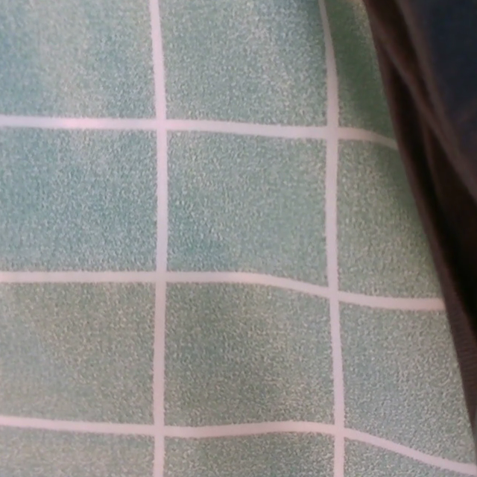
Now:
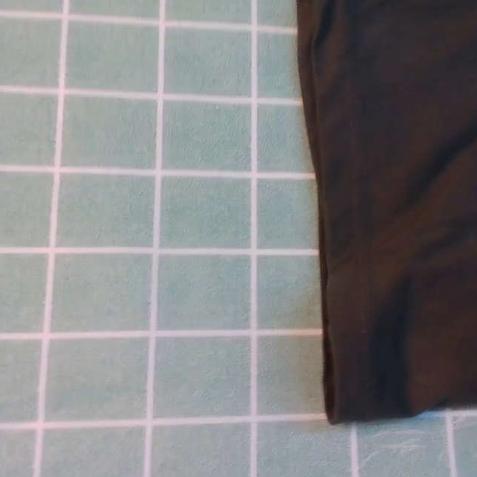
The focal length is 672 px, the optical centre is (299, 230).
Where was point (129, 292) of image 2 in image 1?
out of view
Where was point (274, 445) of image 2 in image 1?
out of view
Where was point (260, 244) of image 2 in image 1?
out of view
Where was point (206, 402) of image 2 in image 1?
out of view
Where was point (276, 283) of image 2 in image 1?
out of view
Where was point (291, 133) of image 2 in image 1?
[417, 332]
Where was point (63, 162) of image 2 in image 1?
out of view
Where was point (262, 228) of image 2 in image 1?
out of view
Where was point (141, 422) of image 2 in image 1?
out of view
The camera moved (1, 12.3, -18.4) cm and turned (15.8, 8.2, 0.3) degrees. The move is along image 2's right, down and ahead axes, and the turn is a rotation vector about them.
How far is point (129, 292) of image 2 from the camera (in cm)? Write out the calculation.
Same point in image 1: out of view, so can't triangulate
Estimated depth ≈ 32.2 cm
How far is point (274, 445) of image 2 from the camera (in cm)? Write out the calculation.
Same point in image 1: out of view, so can't triangulate
Estimated depth ≈ 31.5 cm
